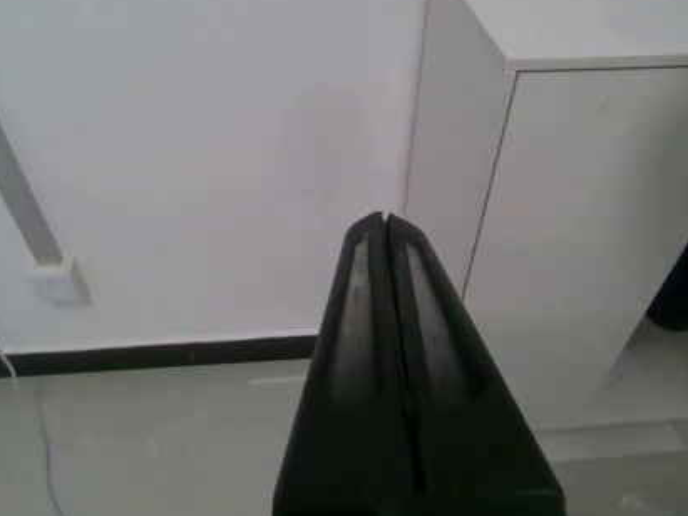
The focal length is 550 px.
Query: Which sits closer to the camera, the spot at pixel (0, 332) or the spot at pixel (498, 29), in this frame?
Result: The spot at pixel (498, 29).
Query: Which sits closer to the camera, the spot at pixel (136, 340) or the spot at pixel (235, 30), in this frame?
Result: The spot at pixel (235, 30).
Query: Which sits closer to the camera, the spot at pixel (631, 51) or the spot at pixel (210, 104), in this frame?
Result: The spot at pixel (631, 51).
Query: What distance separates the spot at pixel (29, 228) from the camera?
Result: 0.817 metres.
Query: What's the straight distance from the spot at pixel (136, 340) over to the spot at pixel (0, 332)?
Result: 0.244 metres.
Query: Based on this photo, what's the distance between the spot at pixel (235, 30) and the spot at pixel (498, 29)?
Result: 0.345 metres.
